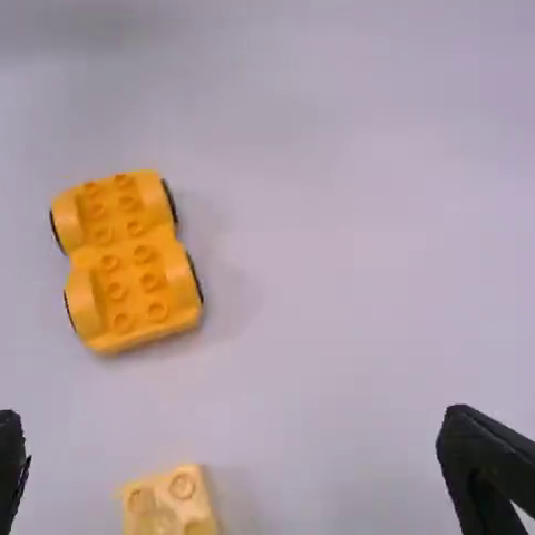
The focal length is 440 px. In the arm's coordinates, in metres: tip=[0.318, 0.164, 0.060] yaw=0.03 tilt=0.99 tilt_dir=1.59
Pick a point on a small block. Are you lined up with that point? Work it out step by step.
Small block: at (169, 501)
Where the gripper would land if it went straight down: (233, 480)
Gap right in the image ≈ -0.023 m
Gap up in the image ≈ -0.008 m
Image right, in the arm's axes = (cos(yaw), sin(yaw)) = (cos(0.03), sin(0.03)) = (1.000, 0.030)
Image up, in the arm's axes = (-sin(yaw), cos(yaw)) = (-0.030, 1.000)
Move = gap right × image right + gap up × image up = -0.023 × (1.000, 0.030) + (-0.008) × (-0.030, 1.000) = (-0.023, -0.009) m
Target = tip + move = (0.318, 0.164) + (-0.023, -0.009) = (0.295, 0.155) m
Length of the move = √((-0.023)² + (-0.009)²) = 0.025 m
Lined up (within 0.02 m)? 0.025 ≥ 0.02, so no
